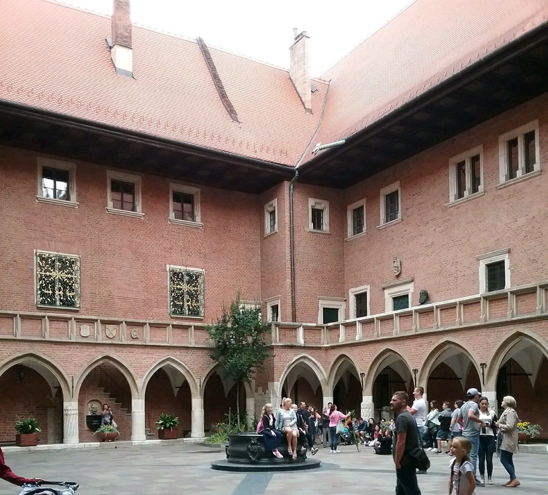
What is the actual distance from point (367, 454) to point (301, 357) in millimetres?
7098

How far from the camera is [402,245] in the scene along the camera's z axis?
26234mm

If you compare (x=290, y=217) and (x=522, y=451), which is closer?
(x=522, y=451)

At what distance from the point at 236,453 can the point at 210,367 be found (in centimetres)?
1059

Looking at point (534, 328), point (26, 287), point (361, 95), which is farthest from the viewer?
point (361, 95)

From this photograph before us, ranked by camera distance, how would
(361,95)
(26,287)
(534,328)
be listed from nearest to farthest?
1. (534,328)
2. (26,287)
3. (361,95)

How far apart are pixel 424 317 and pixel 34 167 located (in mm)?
13004

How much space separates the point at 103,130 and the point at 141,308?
6.11 m

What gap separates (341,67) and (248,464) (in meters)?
22.7

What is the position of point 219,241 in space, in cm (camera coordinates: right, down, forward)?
(-197, -21, 2891)

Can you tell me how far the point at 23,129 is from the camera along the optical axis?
80.2ft

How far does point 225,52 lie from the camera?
110 feet

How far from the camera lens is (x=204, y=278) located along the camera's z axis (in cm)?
2827

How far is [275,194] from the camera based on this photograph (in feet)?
95.8

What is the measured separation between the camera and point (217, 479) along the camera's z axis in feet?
45.2

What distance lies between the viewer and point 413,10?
30.7 metres

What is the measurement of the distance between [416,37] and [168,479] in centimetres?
1998

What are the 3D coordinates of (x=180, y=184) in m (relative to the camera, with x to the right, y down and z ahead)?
(-3.33, -2.24, 28.41)

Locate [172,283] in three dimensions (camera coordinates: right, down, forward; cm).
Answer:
(-349, 124, 2755)

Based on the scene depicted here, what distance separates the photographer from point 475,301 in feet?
68.8

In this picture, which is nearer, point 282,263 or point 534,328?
point 534,328

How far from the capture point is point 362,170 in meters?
28.3
